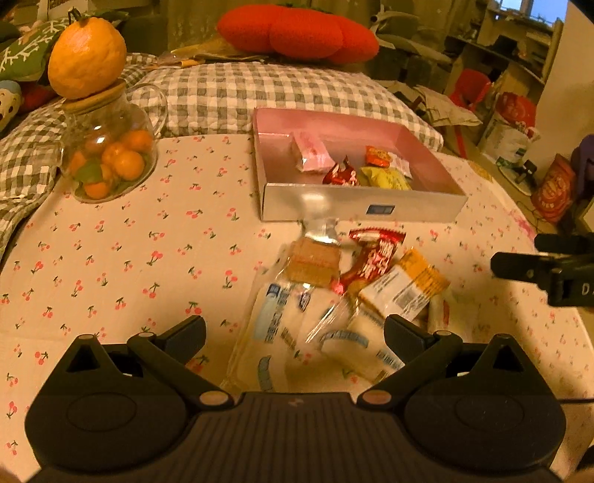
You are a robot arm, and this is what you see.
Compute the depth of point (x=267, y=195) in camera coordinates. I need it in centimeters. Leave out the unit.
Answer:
25
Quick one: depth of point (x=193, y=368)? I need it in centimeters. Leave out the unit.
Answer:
18
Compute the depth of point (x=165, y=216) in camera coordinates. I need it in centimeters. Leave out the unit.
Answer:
27
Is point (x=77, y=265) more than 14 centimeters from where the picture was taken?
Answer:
Yes
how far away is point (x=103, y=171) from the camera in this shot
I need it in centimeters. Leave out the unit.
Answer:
26
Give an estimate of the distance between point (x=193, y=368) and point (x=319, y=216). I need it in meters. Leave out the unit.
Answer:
0.19
